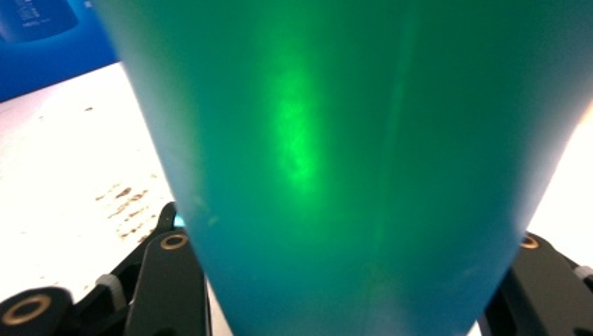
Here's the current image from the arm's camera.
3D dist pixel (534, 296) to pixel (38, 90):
42 centimeters
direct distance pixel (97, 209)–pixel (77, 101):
16 centimeters
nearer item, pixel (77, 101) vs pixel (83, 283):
pixel (83, 283)
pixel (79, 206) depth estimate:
20 centimeters
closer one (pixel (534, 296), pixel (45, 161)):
pixel (534, 296)
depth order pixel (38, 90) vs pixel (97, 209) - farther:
pixel (38, 90)
